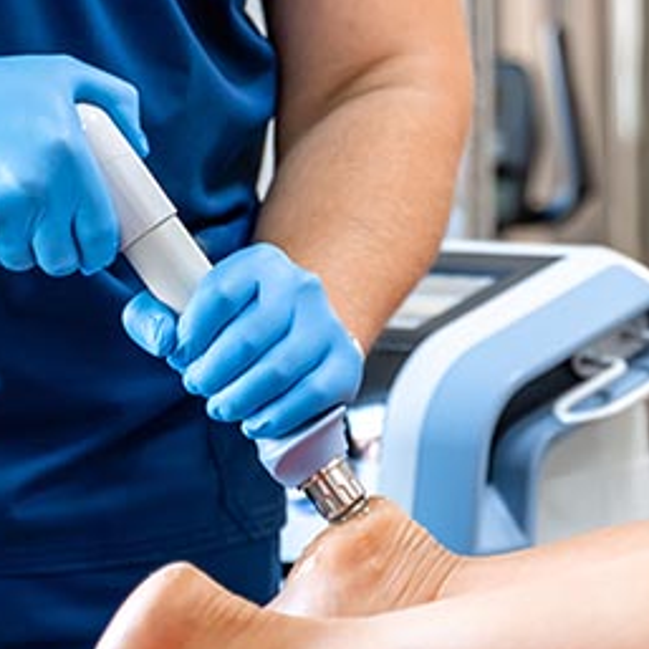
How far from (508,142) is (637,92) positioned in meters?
2.66

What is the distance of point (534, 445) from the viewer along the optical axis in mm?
1721

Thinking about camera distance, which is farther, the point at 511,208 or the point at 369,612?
the point at 511,208

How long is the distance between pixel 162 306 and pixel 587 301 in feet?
2.13

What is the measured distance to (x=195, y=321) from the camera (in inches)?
46.1

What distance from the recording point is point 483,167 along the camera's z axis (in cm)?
249

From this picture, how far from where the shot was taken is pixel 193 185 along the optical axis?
1.42 metres

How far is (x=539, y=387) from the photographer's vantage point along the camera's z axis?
5.83ft

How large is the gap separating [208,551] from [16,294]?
0.67 feet

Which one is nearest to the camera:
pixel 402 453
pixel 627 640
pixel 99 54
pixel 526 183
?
pixel 627 640

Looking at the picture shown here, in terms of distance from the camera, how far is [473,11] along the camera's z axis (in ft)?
7.85

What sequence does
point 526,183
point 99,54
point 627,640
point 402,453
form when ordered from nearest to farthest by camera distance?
point 627,640 < point 99,54 < point 402,453 < point 526,183

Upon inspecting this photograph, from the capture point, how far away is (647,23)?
6.25 metres

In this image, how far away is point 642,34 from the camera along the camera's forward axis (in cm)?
621

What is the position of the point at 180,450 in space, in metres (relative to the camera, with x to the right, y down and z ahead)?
(-0.08, 0.07, 1.41)

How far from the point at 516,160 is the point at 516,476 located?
1814mm

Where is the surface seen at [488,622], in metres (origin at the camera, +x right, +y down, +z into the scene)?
(0.07, 0.13, 1.05)

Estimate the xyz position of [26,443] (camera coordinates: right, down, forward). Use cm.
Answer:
(-17, 7, 136)

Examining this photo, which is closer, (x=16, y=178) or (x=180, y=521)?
(x=16, y=178)

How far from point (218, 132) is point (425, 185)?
15cm

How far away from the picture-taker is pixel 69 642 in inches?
53.9

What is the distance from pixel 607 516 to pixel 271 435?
0.78 m

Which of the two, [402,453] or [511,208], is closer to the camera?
[402,453]
